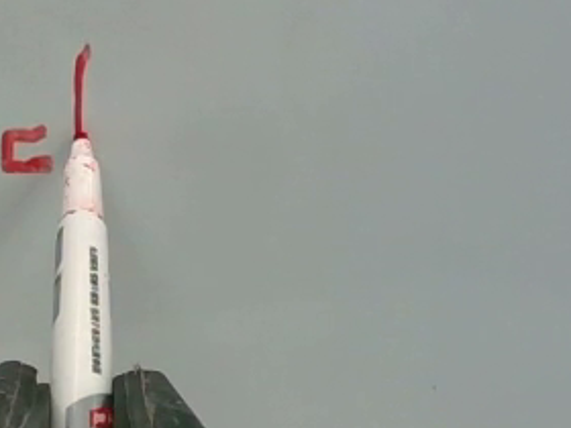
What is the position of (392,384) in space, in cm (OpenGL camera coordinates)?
(2.8, -4.7, -25.3)

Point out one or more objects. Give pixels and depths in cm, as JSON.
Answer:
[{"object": "newest stroke", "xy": [78, 94], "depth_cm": 18.9}, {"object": "board", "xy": [382, 94], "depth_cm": 20.7}, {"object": "white red-ink marker", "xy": [78, 278], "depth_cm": 15.6}]

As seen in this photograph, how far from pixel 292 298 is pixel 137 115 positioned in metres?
0.066

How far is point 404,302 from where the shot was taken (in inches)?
9.42

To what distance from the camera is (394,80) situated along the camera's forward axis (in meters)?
0.205

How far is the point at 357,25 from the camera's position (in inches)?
7.75

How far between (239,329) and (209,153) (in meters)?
0.052

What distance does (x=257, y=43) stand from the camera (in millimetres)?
193

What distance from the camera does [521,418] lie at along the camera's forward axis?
0.271m

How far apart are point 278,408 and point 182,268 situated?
0.056m

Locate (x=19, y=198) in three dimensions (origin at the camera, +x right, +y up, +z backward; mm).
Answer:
(-61, 4, -198)

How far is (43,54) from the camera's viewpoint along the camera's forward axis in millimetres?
183

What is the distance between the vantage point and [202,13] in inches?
7.36

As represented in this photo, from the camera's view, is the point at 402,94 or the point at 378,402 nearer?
the point at 402,94

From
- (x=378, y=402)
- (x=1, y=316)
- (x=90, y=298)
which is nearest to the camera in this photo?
(x=90, y=298)

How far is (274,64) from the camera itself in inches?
7.74

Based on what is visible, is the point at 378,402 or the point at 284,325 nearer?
the point at 284,325

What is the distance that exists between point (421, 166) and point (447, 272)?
3.3cm
